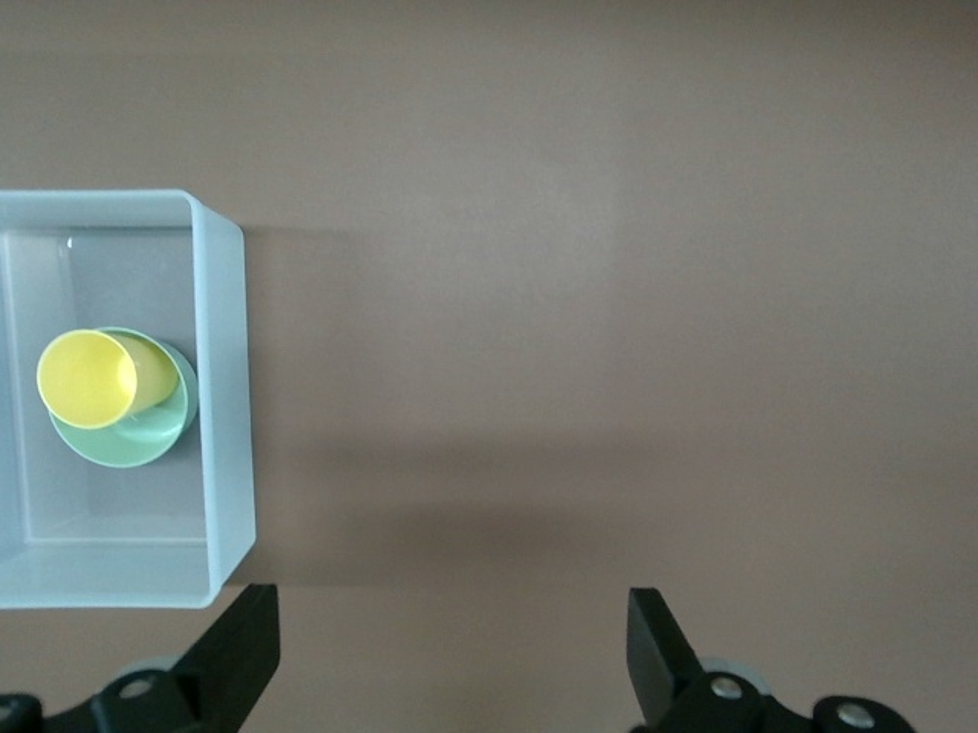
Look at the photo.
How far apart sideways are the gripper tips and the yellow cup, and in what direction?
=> 30.8 cm to the left
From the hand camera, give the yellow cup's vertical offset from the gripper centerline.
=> 3.1 cm up
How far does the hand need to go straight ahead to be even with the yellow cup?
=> 31.3 cm
